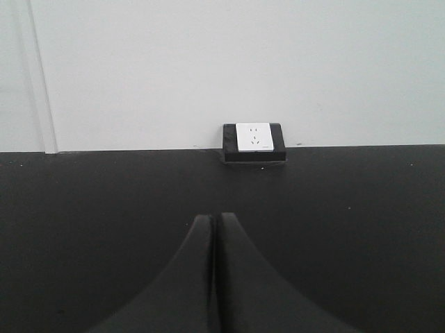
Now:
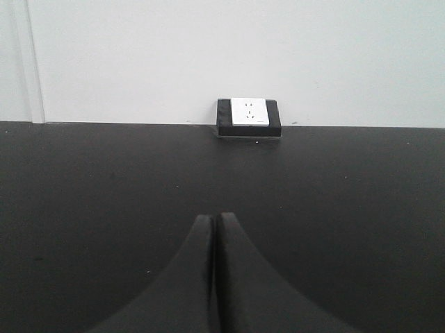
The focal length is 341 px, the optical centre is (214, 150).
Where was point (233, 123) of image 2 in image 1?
[239, 149]
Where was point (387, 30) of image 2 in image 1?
[388, 52]
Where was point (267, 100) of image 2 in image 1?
[271, 124]
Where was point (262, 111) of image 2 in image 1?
[267, 135]
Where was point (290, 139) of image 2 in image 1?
[295, 162]
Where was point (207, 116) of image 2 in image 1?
[213, 141]
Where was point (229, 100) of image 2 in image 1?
[234, 125]
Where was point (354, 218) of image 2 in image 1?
[357, 253]
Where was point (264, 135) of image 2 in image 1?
[269, 160]
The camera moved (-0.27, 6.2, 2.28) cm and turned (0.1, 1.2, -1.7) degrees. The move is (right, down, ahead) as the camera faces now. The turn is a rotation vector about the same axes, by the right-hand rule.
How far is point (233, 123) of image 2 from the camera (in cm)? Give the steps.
In image 1: (239, 149)
Lens distortion: small
Corrected for the turn = (239, 149) rotated by (-0.1, -1.2, 1.7) degrees = (232, 150)
Parallax in y = 150 - 123 = 27 px
Pixels from centre = 150 - 150 = 0 px
Depth = (focal length × move down - pixels from centre × move ahead) / parallax = (341 × 6.2 - 0 × 2.28) / 27 = (2114.2 - 0) / 27 = 2114.2 / 27 = 78.3 cm
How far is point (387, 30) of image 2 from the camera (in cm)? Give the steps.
In image 1: (388, 52)
Lens distortion: small
Corrected for the turn = (388, 52) rotated by (-0.1, -1.2, 1.7) degrees = (382, 59)
Parallax in y = 59 - 30 = 29 px
Pixels from centre = 59 - 150 = -91 px
Depth = (focal length × move down - pixels from centre × move ahead) / parallax = (341 × 6.2 - (-91) × 2.28) / 29 = (2114.2 - (-207.48)) / 29 = 2321.68 / 29 = 80.1 cm
